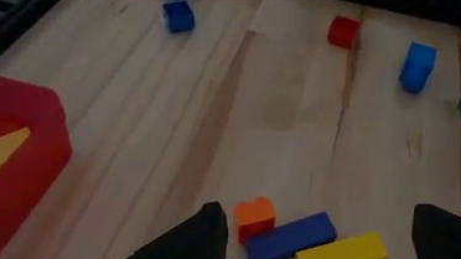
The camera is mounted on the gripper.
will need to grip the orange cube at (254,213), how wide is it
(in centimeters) roughly 3.3 centimeters
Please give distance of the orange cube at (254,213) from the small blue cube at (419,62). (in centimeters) Straight line: 27.3 centimeters.
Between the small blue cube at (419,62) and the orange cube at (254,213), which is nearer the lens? the orange cube
